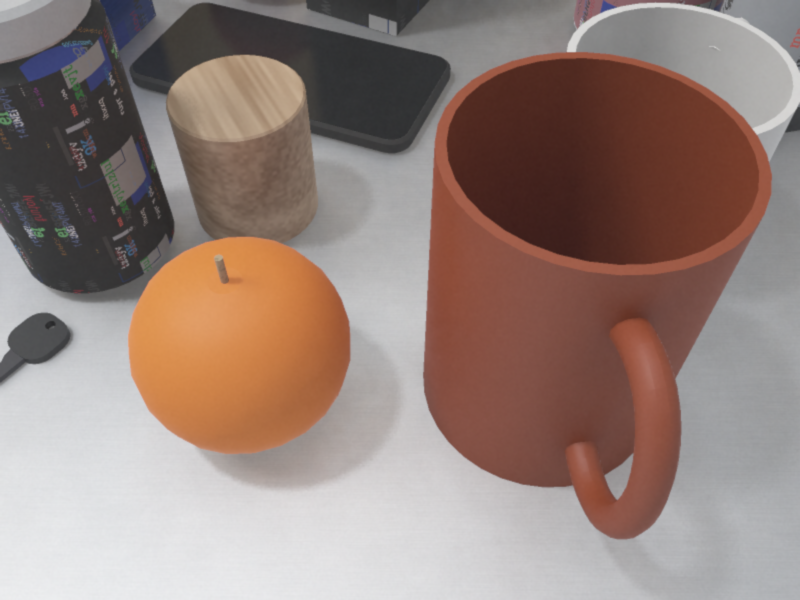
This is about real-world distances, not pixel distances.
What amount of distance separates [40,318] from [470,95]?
7.48 inches

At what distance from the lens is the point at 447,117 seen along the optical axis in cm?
19.9

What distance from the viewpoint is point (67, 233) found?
0.270 metres

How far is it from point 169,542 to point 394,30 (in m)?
0.290

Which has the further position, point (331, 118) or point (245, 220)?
point (331, 118)

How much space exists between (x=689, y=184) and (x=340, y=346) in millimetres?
116

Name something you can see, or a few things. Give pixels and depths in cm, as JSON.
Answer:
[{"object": "mug", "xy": [564, 319], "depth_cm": 18.2}, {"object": "phone", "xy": [329, 63], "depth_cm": 38.6}]

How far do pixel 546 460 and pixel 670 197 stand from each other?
90 millimetres

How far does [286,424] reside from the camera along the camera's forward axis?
0.751 feet

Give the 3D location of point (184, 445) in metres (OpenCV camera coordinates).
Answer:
(-0.075, 0.050, 0.263)

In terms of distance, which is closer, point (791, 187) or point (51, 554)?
point (51, 554)

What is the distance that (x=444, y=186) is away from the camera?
0.606ft

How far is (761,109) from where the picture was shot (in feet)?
0.917

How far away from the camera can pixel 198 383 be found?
0.707 feet

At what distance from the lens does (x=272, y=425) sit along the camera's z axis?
22.5 cm

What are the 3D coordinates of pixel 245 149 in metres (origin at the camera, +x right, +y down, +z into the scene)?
(-0.056, -0.055, 0.276)

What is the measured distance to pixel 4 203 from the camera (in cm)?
26.1

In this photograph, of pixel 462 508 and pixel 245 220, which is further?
pixel 245 220
